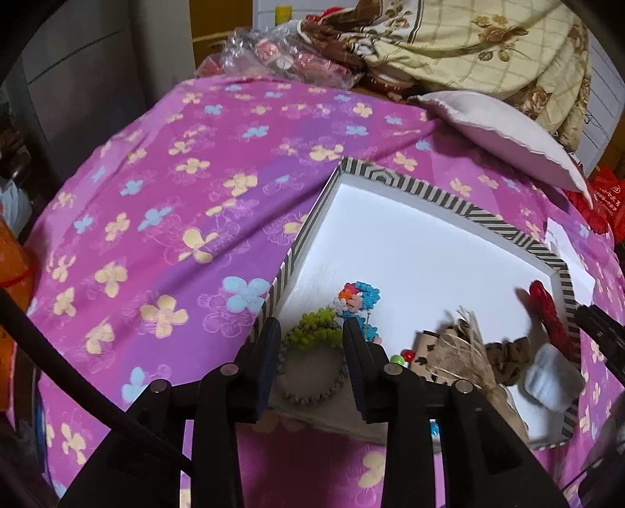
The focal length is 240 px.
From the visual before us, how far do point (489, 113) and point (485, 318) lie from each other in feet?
1.069

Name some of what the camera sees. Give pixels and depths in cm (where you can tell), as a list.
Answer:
- brown bow (456, 352): 13.9 cm
- grey beaded bracelet (308, 375)
- white floor (410, 250): 21.4 cm

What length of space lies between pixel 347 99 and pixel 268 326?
0.485 meters

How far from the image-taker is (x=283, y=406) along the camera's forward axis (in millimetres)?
138

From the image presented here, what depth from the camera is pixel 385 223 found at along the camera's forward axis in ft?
0.749

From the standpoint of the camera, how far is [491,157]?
0.354 m

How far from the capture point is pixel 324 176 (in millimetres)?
232

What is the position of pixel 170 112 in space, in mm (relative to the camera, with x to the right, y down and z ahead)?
(-280, -294, 343)

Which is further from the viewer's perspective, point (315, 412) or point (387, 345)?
point (387, 345)

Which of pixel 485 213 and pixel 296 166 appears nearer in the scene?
pixel 485 213

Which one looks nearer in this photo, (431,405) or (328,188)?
(431,405)

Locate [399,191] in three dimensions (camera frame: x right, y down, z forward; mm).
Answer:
(91, -75, 233)

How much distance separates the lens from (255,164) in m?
0.272

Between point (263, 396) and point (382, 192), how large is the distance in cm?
22.8

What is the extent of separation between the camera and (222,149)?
0.952 ft

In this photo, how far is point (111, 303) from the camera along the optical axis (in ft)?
0.516

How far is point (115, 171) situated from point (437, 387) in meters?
0.447

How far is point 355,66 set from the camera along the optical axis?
0.505 metres
